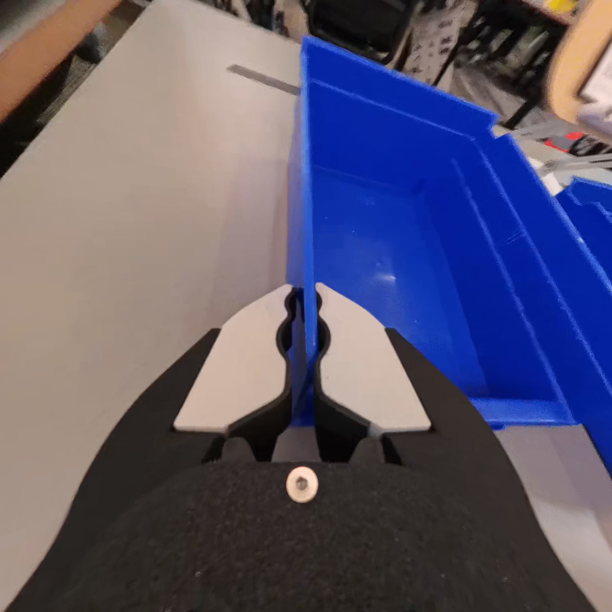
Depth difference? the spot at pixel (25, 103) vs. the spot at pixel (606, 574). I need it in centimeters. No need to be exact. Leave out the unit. 6
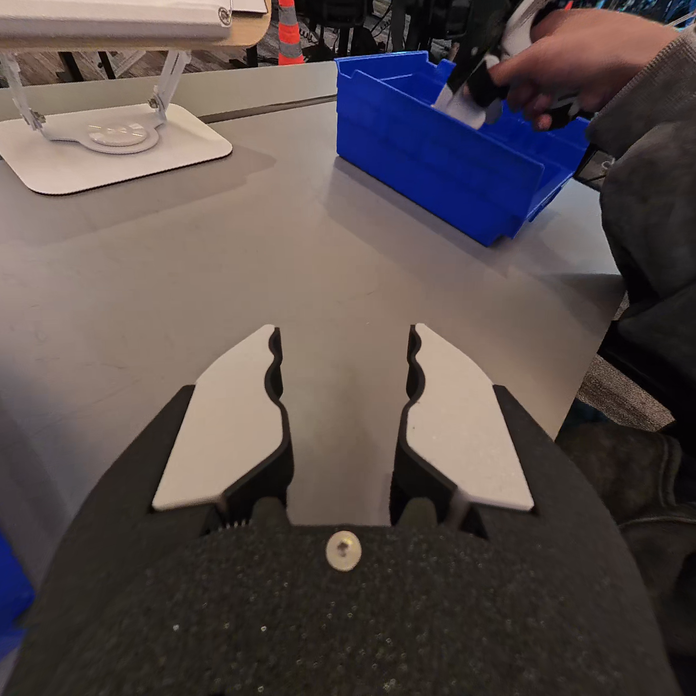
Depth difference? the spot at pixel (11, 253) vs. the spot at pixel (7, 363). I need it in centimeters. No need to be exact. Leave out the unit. 5
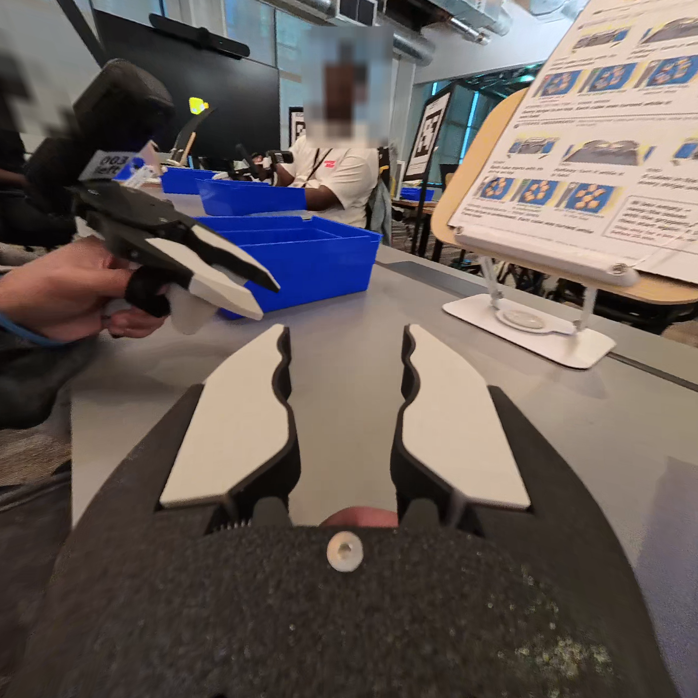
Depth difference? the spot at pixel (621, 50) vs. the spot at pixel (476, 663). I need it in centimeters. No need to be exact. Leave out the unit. 31
